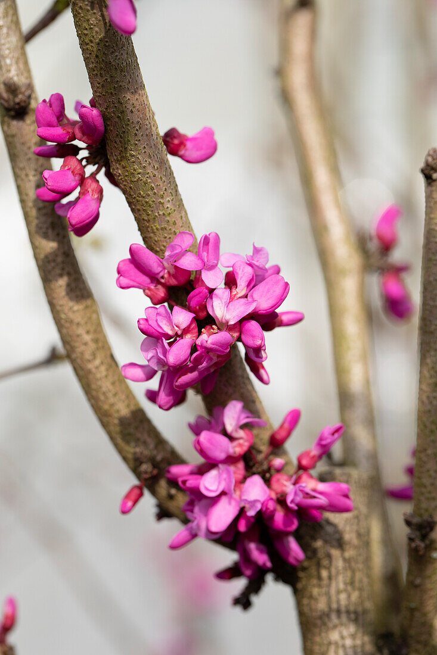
Can you estimate how wide the magenta blossom located at column 251, row 490 actually is? In mm, please.
48 millimeters
How long is the pink petal located at column 222, row 512 please? In mm, please.
12 millimeters
Looking at the picture, what's the actual width of the pink flower located at column 71, row 163? In mm, please.
19 millimeters
Is it the pink flower located at column 71, row 163 or the small dark knot on branch located at column 418, row 530 that's larger?
the pink flower
How wide should I open the fingers to get around the pink petal located at column 222, row 512? In mm, please.
7 millimeters
